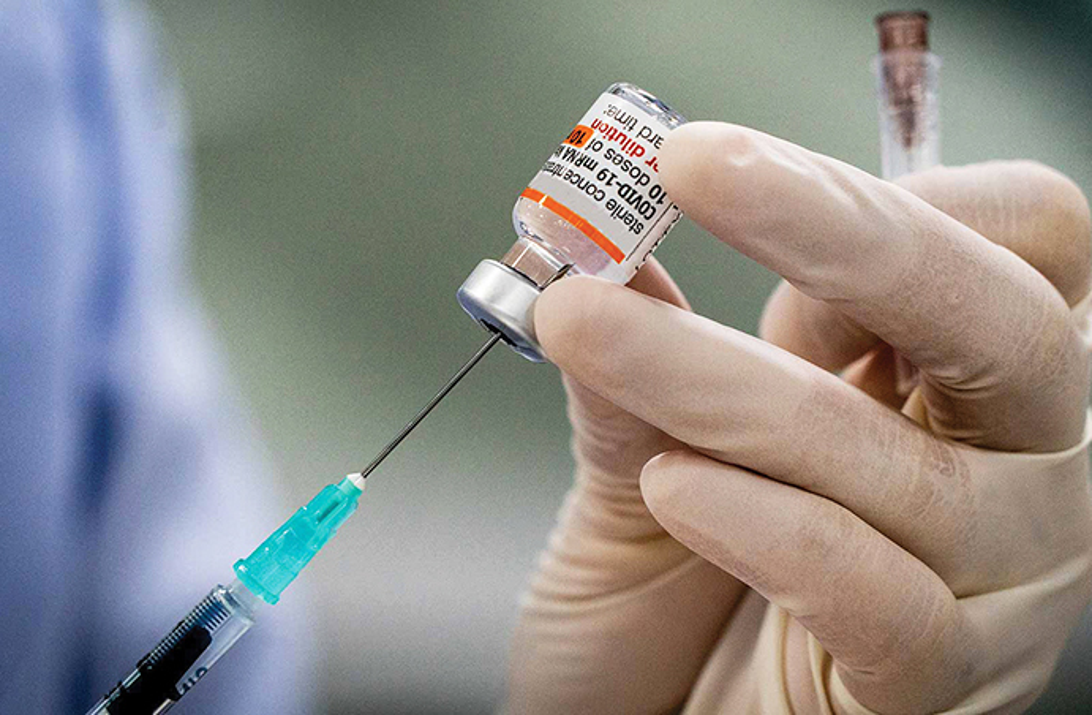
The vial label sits 5.3 in from the camera.
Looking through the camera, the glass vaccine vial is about 5.3 in away.
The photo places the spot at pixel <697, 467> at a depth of 5.7 in.
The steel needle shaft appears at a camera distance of 5.7 in.
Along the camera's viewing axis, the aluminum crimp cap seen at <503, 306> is 5.4 in out.
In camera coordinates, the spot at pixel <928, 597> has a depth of 5.8 in.
